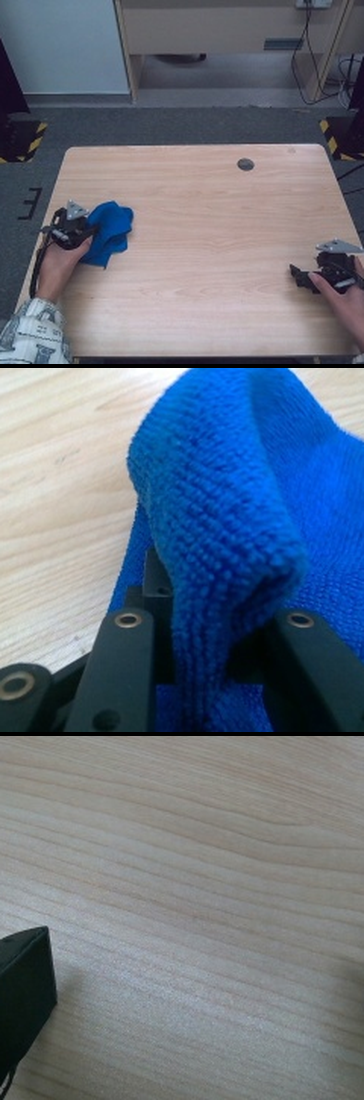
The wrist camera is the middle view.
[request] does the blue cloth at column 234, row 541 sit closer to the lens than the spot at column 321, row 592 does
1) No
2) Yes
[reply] 2
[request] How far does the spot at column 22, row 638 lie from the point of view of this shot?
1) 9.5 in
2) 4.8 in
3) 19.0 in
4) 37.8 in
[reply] 2
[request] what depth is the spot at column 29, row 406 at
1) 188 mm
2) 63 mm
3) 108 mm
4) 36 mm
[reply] 1
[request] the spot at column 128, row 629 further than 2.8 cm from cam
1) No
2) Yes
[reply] 2
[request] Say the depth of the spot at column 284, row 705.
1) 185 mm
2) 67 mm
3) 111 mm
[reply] 2
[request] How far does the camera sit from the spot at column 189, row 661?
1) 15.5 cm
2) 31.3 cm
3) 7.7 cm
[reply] 3
